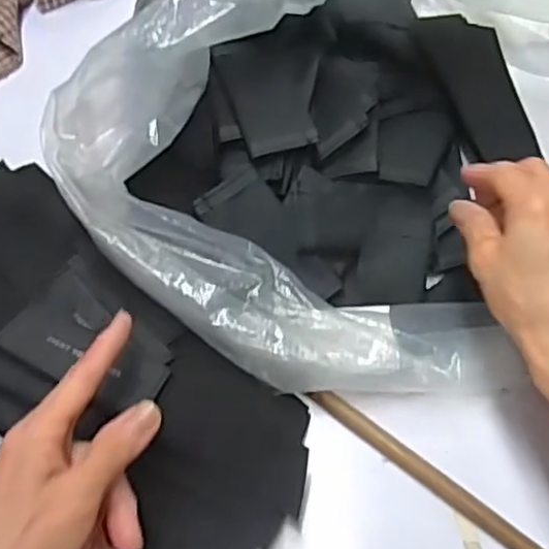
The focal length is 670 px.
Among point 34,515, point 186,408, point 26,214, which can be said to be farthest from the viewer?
point 26,214

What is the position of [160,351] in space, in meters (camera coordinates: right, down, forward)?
(-0.071, 0.048, 0.435)

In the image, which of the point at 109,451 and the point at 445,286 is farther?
the point at 445,286

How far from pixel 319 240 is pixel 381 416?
0.125 m

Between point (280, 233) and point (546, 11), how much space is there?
0.219m

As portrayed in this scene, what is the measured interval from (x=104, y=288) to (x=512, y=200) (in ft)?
0.884

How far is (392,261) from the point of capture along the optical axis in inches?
17.47

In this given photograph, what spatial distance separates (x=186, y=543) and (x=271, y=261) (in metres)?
0.177

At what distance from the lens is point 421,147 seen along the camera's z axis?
1.614 feet

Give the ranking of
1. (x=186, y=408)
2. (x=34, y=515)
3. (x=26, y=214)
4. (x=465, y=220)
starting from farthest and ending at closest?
(x=26, y=214)
(x=186, y=408)
(x=465, y=220)
(x=34, y=515)

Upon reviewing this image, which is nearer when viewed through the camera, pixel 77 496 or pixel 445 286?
pixel 77 496

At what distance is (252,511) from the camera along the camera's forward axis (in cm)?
41.9

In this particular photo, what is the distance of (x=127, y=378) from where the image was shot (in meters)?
0.413

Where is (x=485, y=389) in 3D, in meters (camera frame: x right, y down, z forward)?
(0.143, 0.078, 0.444)

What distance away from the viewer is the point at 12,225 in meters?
0.496

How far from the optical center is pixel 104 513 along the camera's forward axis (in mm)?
359

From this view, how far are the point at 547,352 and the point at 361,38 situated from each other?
11.26 inches

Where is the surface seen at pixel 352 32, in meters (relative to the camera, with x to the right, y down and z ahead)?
(0.060, -0.184, 0.495)

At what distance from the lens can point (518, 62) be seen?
1.747ft

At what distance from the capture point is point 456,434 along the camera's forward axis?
1.444ft

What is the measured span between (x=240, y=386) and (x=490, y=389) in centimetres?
16.8

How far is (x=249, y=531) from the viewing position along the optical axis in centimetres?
41.4

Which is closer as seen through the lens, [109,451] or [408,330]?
[109,451]
